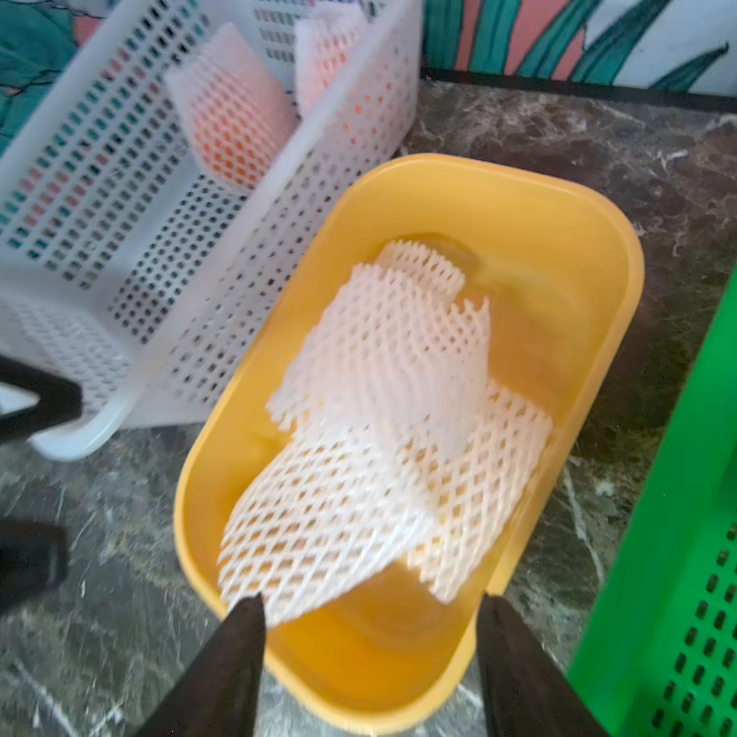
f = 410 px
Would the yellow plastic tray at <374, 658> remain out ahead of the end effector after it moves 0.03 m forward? yes
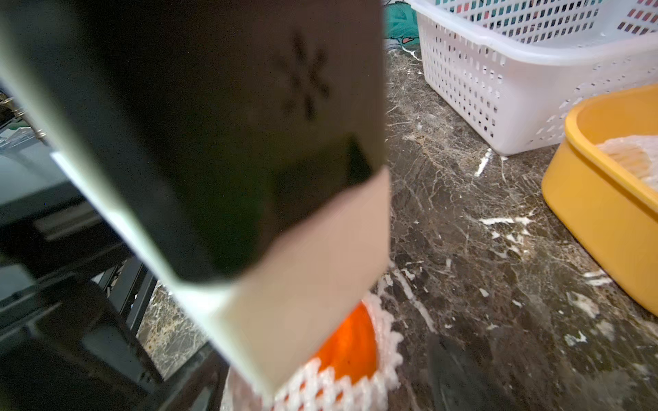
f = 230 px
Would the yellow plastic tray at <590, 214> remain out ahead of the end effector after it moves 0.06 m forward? yes
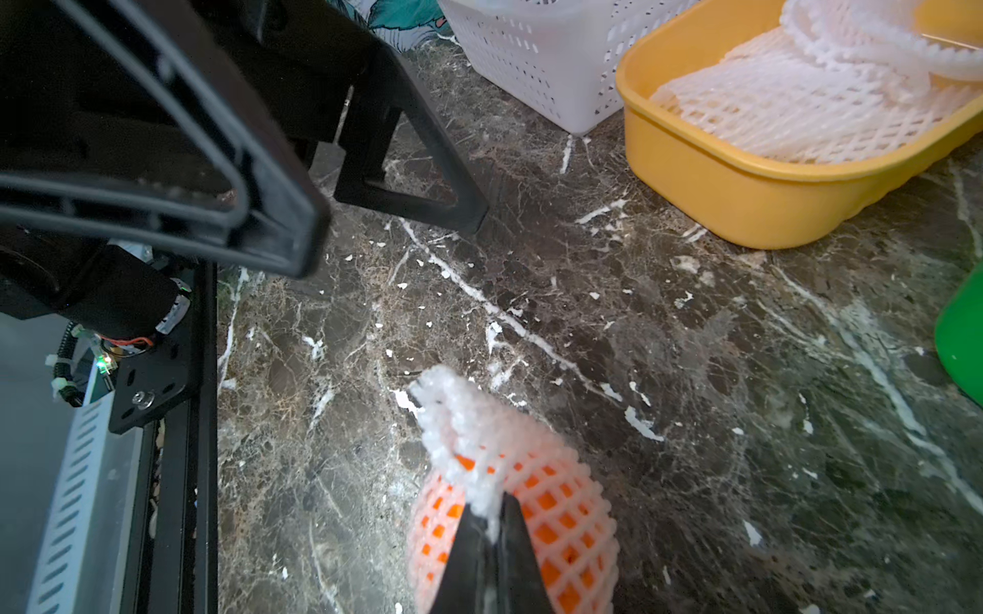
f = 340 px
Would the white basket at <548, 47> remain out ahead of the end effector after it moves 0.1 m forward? yes
